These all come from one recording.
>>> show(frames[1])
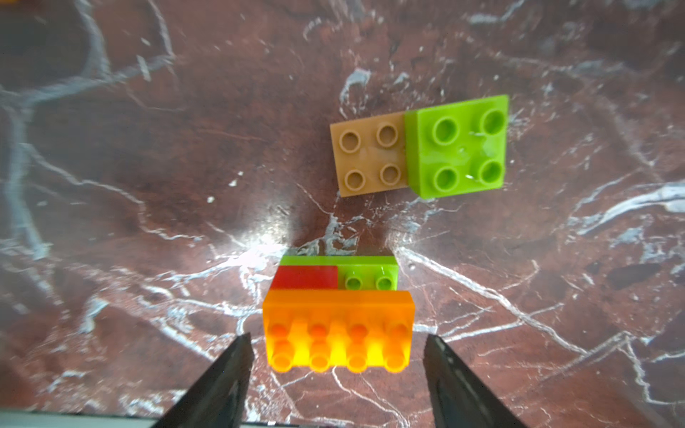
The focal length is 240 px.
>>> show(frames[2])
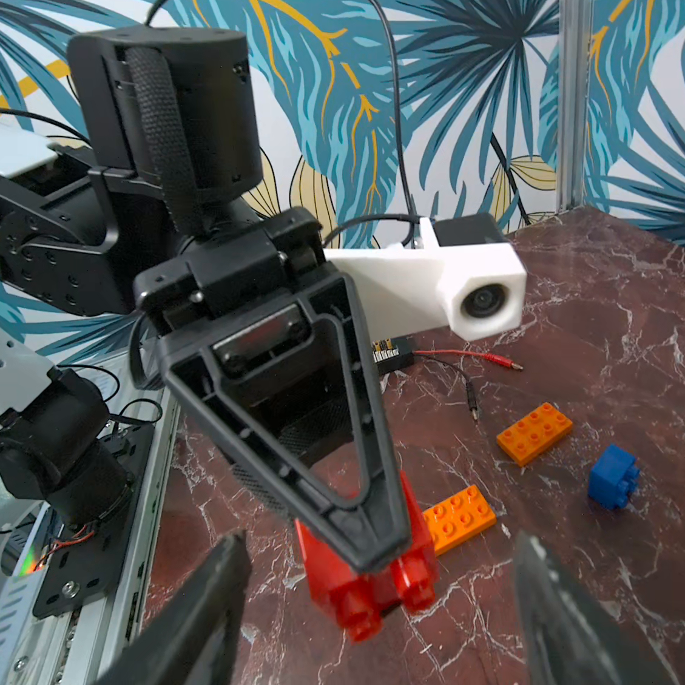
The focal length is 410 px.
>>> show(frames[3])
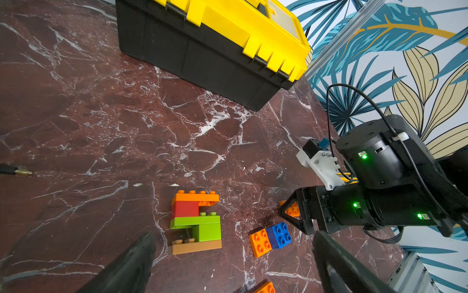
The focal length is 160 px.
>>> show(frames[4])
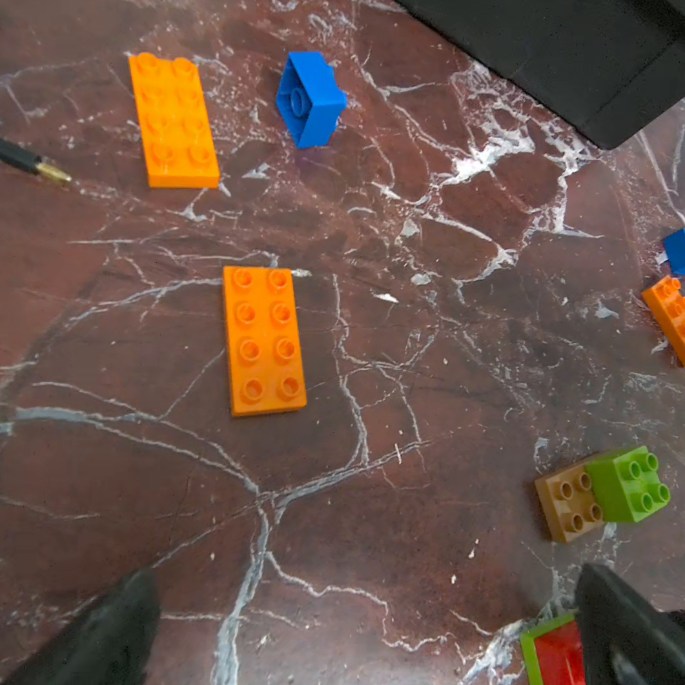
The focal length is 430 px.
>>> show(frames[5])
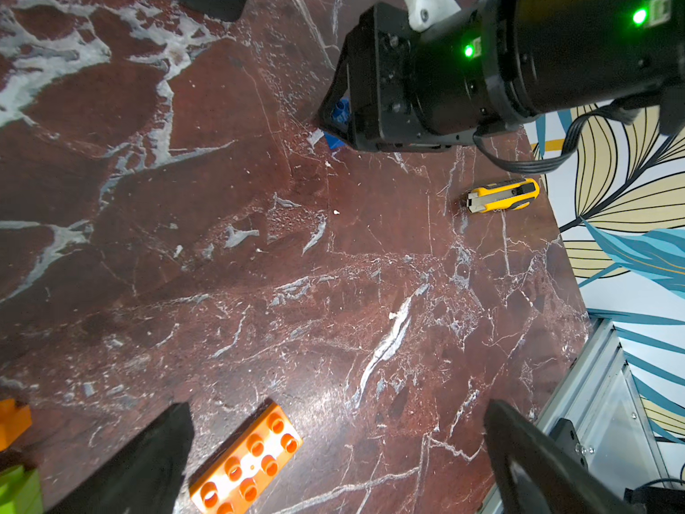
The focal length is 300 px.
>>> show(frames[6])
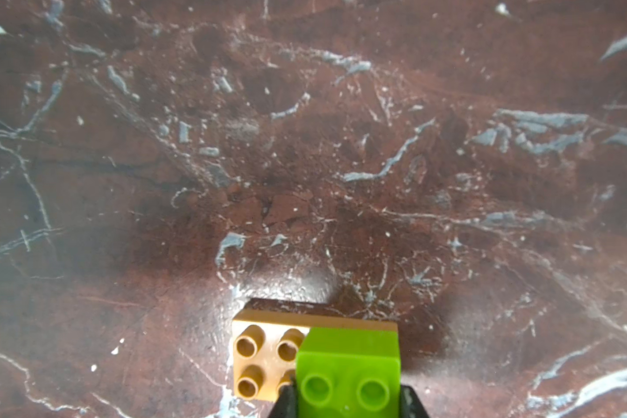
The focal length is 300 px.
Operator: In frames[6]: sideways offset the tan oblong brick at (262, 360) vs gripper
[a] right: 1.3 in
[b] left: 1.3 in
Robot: [b] left: 1.3 in
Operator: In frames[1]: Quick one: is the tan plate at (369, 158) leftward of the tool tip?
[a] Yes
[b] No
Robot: [b] No
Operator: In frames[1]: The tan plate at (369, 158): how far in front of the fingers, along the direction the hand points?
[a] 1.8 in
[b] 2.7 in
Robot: [a] 1.8 in
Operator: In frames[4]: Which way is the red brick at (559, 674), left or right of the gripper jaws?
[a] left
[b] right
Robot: [b] right
